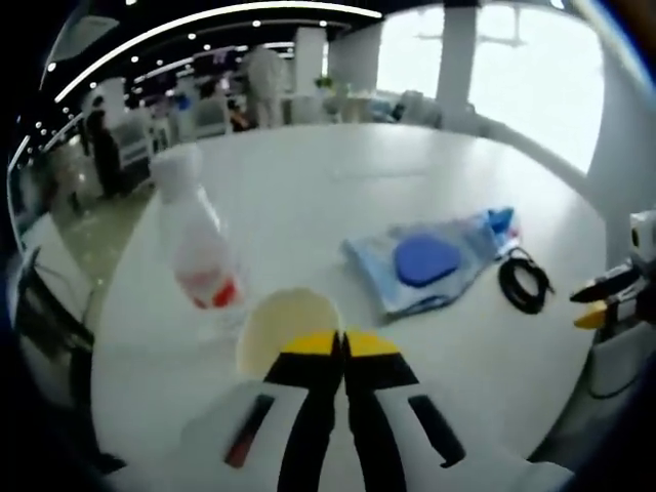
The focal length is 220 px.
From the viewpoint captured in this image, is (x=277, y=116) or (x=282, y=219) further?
(x=277, y=116)

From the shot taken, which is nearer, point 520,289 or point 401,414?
point 401,414

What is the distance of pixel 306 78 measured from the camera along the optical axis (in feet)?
12.603

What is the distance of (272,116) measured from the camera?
7.117 ft

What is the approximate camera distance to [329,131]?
78.5cm

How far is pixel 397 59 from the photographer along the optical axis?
273.6 centimetres

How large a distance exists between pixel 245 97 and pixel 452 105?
88.57 inches

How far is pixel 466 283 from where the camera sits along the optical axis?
0.792 ft

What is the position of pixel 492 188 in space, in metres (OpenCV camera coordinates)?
(0.462, -0.156, 0.510)

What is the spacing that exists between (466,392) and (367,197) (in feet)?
1.140

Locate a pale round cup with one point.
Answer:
(285, 326)

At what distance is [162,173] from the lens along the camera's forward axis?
8.2 cm

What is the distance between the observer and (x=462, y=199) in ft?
1.399

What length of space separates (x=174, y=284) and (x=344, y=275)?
223 millimetres

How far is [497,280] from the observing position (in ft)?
0.827

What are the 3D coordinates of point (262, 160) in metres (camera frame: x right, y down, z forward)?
(-0.195, -0.214, 0.527)

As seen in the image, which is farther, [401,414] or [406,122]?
[406,122]

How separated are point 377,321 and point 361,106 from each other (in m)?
2.937
